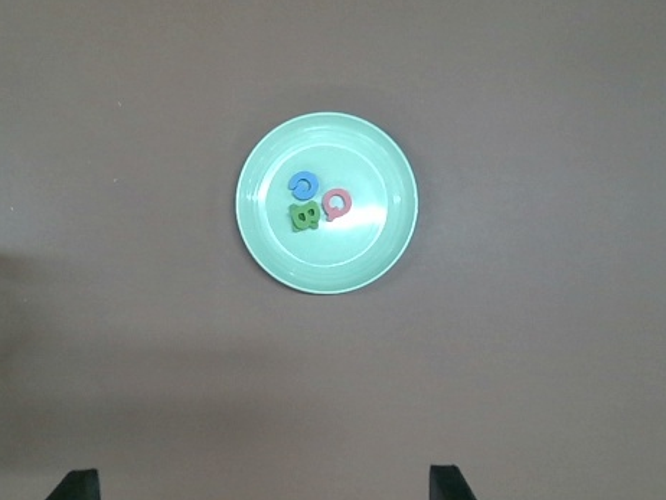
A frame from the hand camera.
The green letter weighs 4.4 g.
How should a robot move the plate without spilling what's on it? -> Grip it firmly by the rim and keep it level while moving it slowly, so the small pieces don't slide off.
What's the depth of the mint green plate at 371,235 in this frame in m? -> 0.627 m or so.
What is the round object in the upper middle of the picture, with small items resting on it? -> It is a mint green plate.
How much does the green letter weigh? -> The green letter weighs 4.4 g.
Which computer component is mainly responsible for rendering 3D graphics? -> The GPU (graphics processing unit)
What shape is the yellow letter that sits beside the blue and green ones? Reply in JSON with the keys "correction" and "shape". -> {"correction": "The letter beside the blue and green ones is pink, not yellow.", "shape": "a round loop with a short tail"}
